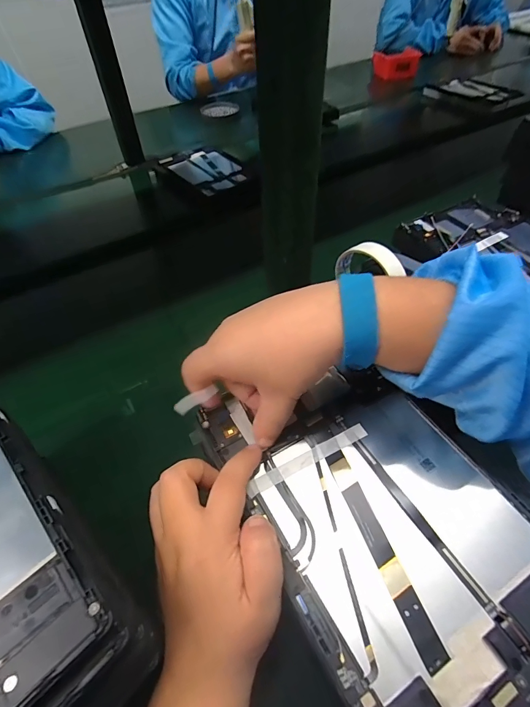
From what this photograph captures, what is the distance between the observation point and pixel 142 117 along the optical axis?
1.350 meters

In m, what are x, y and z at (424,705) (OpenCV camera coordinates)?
(0.075, 0.165, 0.170)

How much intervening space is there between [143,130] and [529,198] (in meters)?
1.360

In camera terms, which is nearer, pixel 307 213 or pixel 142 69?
pixel 307 213

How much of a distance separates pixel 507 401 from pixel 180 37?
4.772 feet

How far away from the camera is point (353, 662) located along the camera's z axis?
181 millimetres

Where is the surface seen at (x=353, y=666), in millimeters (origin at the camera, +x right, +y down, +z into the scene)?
(44, 155, 180)

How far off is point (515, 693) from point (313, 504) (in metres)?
0.124

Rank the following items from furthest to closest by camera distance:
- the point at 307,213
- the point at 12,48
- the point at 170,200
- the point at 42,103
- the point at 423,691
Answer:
the point at 12,48, the point at 42,103, the point at 170,200, the point at 307,213, the point at 423,691

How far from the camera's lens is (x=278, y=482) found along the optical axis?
24.1 cm

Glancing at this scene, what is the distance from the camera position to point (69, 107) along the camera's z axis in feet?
6.041

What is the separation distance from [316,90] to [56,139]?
1170mm

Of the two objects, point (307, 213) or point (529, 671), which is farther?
point (307, 213)

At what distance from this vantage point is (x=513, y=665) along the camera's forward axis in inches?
6.92

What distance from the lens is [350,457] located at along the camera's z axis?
24.9 cm

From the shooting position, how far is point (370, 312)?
0.199 m

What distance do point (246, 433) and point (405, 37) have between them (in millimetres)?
1949

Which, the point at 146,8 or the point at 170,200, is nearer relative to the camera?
the point at 170,200

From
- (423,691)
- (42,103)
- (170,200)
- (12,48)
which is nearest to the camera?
(423,691)

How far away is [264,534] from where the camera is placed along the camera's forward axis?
8.14 inches

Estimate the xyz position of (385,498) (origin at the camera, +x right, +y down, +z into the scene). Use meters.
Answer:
(0.076, 0.092, 0.230)

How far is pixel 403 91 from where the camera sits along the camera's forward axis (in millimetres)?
1531

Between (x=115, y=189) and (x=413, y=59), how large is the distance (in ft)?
3.788
